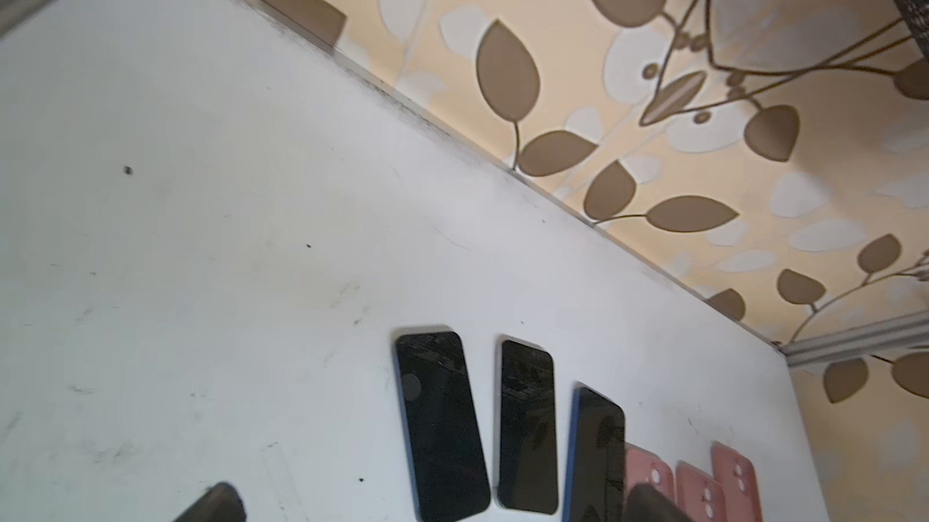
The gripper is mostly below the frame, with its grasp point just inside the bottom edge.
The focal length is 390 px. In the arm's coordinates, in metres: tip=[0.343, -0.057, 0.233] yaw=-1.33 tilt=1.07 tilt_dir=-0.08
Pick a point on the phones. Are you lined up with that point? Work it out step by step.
Phones: pixel (443, 429)
Where the gripper would land if it went straight down: (268, 518)
Error right in the image ≈ 0.132 m
Error up in the image ≈ 0.062 m
Image right, in the arm's axes = (cos(yaw), sin(yaw)) = (cos(-1.33), sin(-1.33)) = (0.238, -0.971)
Image up, in the arm's axes = (-sin(yaw), cos(yaw)) = (0.971, 0.238)
Move = error right × image right + error up × image up = 0.132 × (0.238, -0.971) + 0.062 × (0.971, 0.238) = (0.092, -0.113) m
New position = tip + move = (0.343, -0.057) + (0.092, -0.113) = (0.435, -0.170) m
Distance to move = √(0.092² + (-0.113)²) = 0.146 m
Lined up (within 0.02 m)? 0.146 ≥ 0.02, so no
